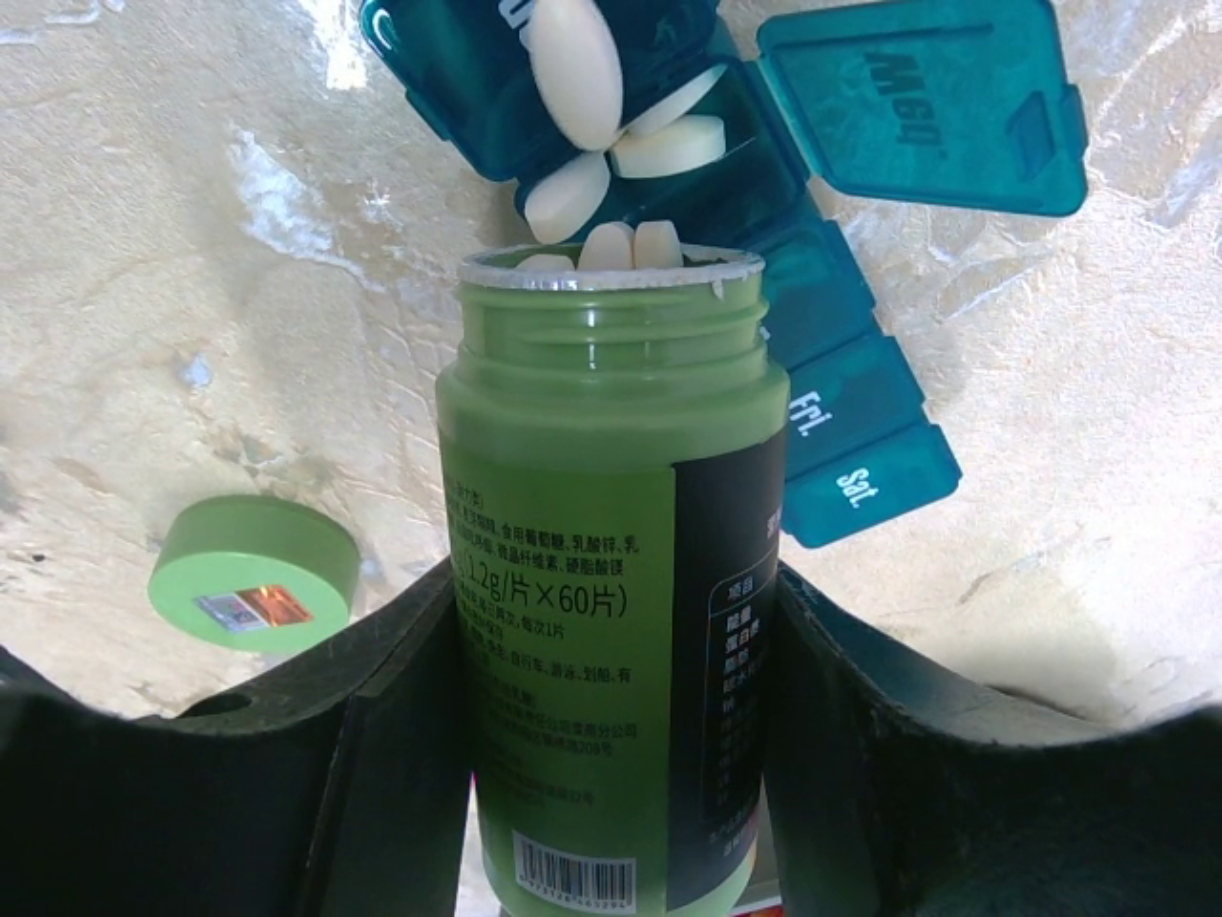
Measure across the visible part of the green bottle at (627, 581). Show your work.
Actual size ~ 4.4 cm
Edge pixels: (455, 581), (774, 581)
Apparent size = 774 - 455 = 319 px
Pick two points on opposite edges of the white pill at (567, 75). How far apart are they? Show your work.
Actual size ~ 1.0 cm
Edge pixels: (535, 81), (618, 67)
Apparent size = sqrt((618 - 535)**2 + (81 - 67)**2) = 84 px
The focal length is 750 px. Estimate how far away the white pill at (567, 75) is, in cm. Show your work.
Depth = focal length * actual size / apparent size = 750 * 1.0 / 84 = 8.9 cm
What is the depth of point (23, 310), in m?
0.144
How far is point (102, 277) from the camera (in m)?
0.140
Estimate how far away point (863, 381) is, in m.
0.142
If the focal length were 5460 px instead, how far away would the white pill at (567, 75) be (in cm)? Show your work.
Depth = focal length * actual size / apparent size = 5460 * 1.0 / 84 = 65.0 cm
